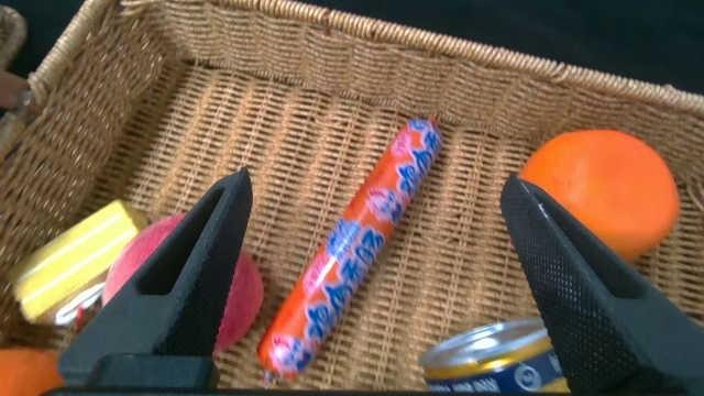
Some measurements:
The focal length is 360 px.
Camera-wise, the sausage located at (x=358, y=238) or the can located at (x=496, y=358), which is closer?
the can
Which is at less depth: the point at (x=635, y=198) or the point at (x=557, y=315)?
the point at (x=557, y=315)
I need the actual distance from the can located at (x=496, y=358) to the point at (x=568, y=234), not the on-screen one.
88 mm
